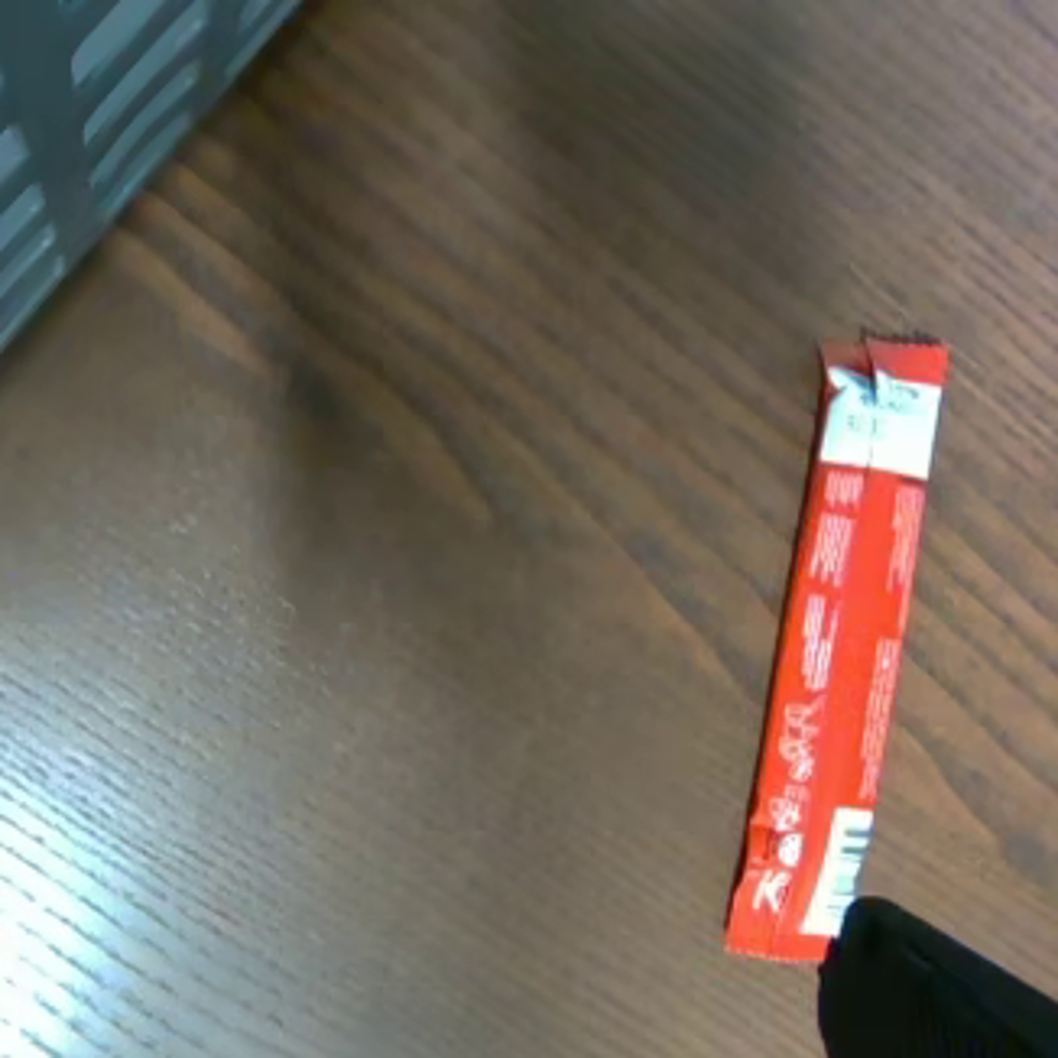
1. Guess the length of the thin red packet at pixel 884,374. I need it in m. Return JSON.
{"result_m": 0.157}
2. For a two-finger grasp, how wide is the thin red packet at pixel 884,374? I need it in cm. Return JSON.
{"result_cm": 2.9}
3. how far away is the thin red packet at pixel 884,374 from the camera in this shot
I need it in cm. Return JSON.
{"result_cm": 26.3}
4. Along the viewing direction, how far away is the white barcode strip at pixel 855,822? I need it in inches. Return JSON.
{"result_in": 10.2}
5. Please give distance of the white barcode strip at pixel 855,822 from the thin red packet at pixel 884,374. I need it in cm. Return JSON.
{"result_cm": 11.2}
